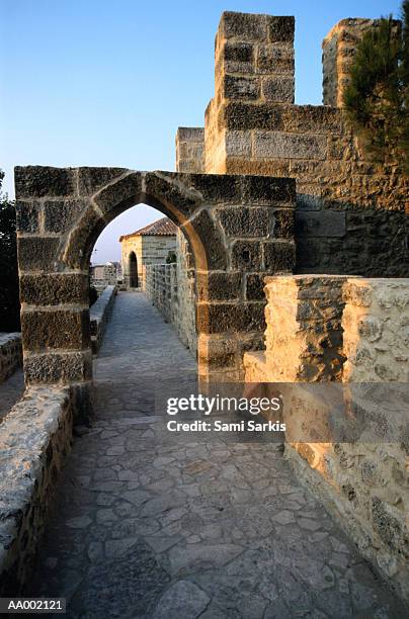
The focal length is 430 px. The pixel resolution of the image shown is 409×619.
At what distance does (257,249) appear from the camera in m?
3.96

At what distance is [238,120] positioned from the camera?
4.50 meters

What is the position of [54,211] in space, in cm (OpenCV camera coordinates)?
(-125, -81, 358)

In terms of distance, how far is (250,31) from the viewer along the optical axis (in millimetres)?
4438

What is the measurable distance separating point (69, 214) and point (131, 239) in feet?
73.9

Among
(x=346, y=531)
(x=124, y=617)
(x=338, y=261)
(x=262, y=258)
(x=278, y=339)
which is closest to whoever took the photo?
(x=124, y=617)

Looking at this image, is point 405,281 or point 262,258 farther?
point 262,258

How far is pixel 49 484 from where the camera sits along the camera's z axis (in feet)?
8.07

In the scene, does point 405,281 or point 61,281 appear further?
point 61,281

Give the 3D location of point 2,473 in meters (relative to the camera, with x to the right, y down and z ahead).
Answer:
(-0.99, 0.80, 2.10)

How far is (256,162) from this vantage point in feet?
15.1

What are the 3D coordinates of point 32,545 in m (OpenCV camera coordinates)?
(-0.79, 1.08, 1.97)

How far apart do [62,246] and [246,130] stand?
2.33 metres

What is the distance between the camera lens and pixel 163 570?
1971mm

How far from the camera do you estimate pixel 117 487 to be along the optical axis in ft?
8.95

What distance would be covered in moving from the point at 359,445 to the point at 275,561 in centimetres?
68

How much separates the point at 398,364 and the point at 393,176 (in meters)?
3.89

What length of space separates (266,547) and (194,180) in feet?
9.40

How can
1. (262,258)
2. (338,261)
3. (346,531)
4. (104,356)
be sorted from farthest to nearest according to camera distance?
(104,356), (338,261), (262,258), (346,531)

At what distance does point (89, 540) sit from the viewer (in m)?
2.21

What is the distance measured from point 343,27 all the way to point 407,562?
5013 mm

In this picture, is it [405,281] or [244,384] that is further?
[244,384]

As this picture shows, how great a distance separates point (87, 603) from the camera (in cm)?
178
